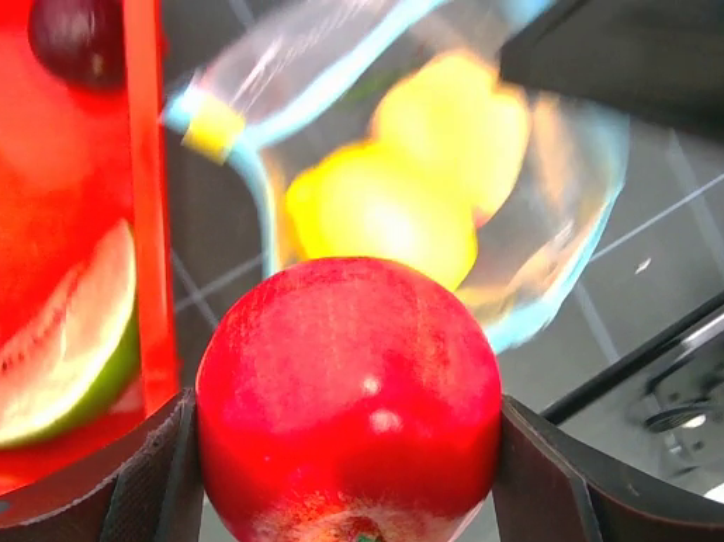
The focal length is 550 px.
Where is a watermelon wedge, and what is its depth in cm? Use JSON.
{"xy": [41, 351], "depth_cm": 28.6}
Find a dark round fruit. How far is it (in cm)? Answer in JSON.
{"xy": [76, 37], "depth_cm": 25.7}
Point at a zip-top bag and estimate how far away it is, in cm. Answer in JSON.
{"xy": [533, 211], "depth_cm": 34.9}
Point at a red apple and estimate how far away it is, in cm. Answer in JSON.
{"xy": [350, 365], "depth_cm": 11.0}
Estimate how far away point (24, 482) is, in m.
0.264
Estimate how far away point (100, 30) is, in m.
0.258
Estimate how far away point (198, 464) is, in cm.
12.5
